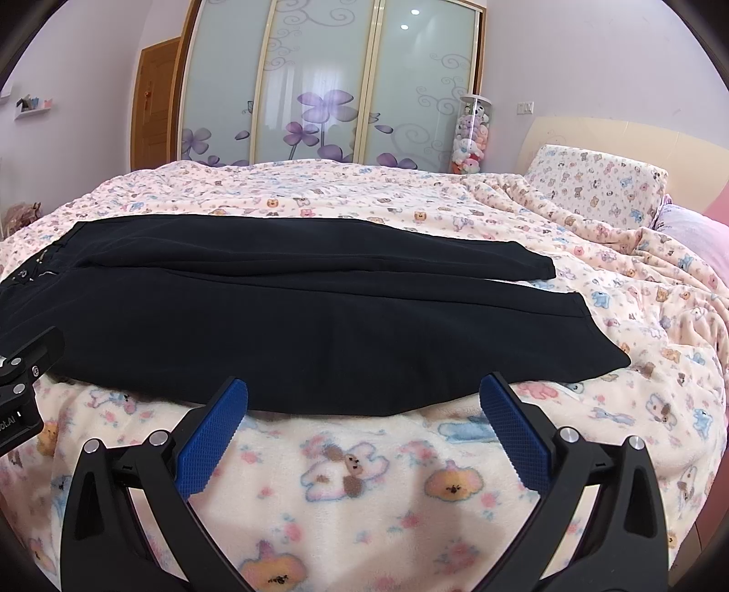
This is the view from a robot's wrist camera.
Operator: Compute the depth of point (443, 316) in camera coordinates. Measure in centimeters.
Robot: That's 24.5 cm.
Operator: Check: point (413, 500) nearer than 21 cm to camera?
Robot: yes
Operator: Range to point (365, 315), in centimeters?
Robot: Close to 23.8 cm.
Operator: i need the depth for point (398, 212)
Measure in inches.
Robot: I'd estimate 20.4 in.
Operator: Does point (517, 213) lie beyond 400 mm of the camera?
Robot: yes
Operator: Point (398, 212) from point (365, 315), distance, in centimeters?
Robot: About 33.7 cm.
